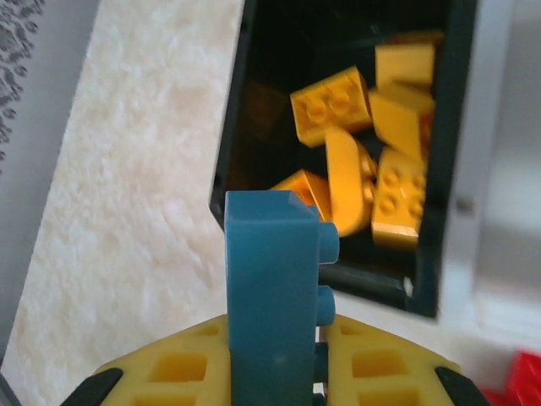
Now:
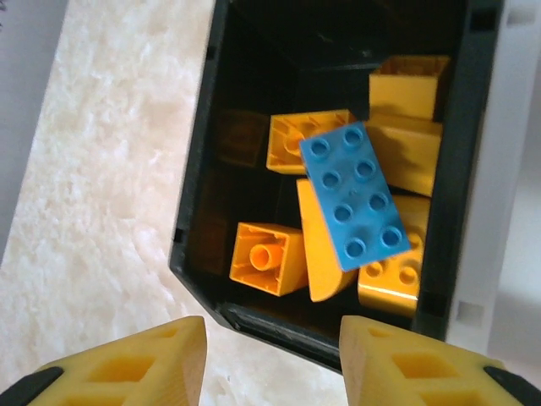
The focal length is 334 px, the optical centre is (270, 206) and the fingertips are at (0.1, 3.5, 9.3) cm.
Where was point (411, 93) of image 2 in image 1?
[412, 61]
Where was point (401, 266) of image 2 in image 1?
[409, 203]
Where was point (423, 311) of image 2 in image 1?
[429, 211]
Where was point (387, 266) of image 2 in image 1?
[397, 205]
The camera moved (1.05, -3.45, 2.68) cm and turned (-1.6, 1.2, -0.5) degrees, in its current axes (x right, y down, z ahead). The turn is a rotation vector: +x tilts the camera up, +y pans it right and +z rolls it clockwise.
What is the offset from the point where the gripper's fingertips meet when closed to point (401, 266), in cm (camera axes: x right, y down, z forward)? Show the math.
In image 1: (409, 203)
Lens distortion: small
With the camera's turn undone = (409, 203) rotated by (1.6, -1.2, 0.5) degrees = (401, 195)
Disparity in y = 195 - 266 = -71 px
Pixels from centre = 195 - 206 = -11 px
Depth = (focal length · move down - pixels from centre · move ahead) / disparity = (334 · (-3.45) - (-11) · 2.68) / (-71) = (-1152.3 - (-29.48)) / (-71) = -1122.82 / (-71) = 15.8 cm
Right of the camera = (x - centre x) · depth / focal length = (401 - 270) · 15.8 / 334 = 6.2 cm
Down from the camera = (y - centre y) · depth / focal length = (266 - 206) · 15.8 / 334 = 2.8 cm
Offset = (right, down, depth) - fingertips = (6.2, 2.8, 15.8) - (0.1, 3.5, 9.3) = (6.1, -0.7, 6.5) cm
Between the fingers? no
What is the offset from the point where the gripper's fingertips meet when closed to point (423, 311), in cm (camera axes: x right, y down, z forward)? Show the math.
In image 1: (429, 211)
Lens distortion: small
With the camera's turn undone = (429, 211) rotated by (1.6, -1.2, 0.5) degrees = (420, 203)
Disparity in y = 203 - 311 = -108 px
Pixels from centre = 203 - 206 = -3 px
Depth = (focal length · move down - pixels from centre · move ahead) / disparity = (334 · (-3.45) - (-3) · 2.68) / (-108) = (-1152.3 - (-8.04)) / (-108) = -1144.26 / (-108) = 10.6 cm
Right of the camera = (x - centre x) · depth / focal length = (423 - 270) · 10.6 / 334 = 4.9 cm
Down from the camera = (y - centre y) · depth / focal length = (311 - 206) · 10.6 / 334 = 3.3 cm
Offset = (right, down, depth) - fingertips = (4.9, 3.3, 10.6) - (0.1, 3.5, 9.3) = (4.8, -0.2, 1.3) cm
Between the fingers? maybe
